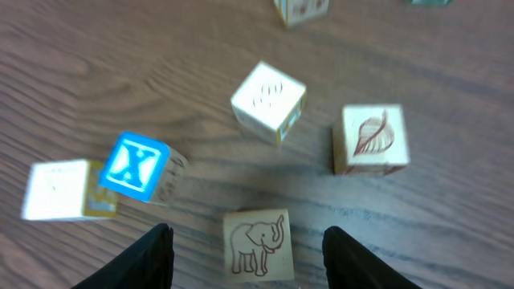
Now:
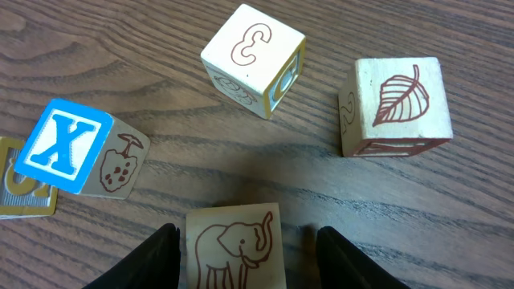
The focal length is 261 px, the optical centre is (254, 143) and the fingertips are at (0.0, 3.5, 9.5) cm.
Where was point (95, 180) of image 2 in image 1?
[155, 191]
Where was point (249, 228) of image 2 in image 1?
[268, 226]
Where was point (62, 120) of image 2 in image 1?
[131, 148]
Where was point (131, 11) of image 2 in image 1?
[170, 58]
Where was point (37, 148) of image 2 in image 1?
[114, 169]
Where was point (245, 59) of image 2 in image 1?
[263, 104]
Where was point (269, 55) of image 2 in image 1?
[280, 103]
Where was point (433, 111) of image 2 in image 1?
[395, 145]
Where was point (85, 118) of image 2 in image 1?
[148, 147]
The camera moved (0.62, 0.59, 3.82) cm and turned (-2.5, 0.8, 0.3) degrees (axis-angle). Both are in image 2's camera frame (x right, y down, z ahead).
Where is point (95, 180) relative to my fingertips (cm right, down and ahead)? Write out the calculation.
In image 1: (155, 191)
Lens distortion: small
Corrected for the turn = (155, 191) rotated by (2.5, -0.8, -0.3) degrees = (152, 180)
Parallax in x = 152 - 95 = 57 px
Pixels from centre = 152 - 254 = -102 px
Depth = (focal length * move right - pixels from centre * move ahead) / parallax = (261 * 0.62 - (-102) * 3.82) / 57 = (161.82 - (-389.64)) / 57 = 551.46 / 57 = 9.7 cm
Right of the camera = (x - centre x) * depth / focal length = (95 - 254) * 9.7 / 261 = -5.9 cm
Down from the camera = (y - centre y) * depth / focal length = (180 - 143) * 9.7 / 261 = 1.4 cm
From the fingertips = (right, down, depth) - fingertips = (-5.9, 1.4, 9.7) - (0.0, 3.5, 9.5) = (-5.9, -2.1, 0.2) cm
Between the fingers? no
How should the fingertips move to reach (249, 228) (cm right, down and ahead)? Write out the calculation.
In image 1: (268, 226)
Lens distortion: small
Corrected for the turn = (268, 226) rotated by (2.5, -0.8, -0.3) degrees = (265, 214)
Parallax in x = 265 - 249 = 16 px
Pixels from centre = 265 - 254 = 11 px
Depth = (focal length * move right - pixels from centre * move ahead) / parallax = (261 * 0.62 - 11 * 3.82) / 16 = (161.82 - 42.02) / 16 = 119.8 / 16 = 7.5 cm
Right of the camera = (x - centre x) * depth / focal length = (249 - 254) * 7.5 / 261 = -0.1 cm
Down from the camera = (y - centre y) * depth / focal length = (228 - 143) * 7.5 / 261 = 2.4 cm
From the fingertips = (right, down, depth) - fingertips = (-0.1, 2.4, 7.5) - (0.0, 3.5, 9.5) = (-0.1, -1.1, -2.0) cm
Between the fingers? maybe
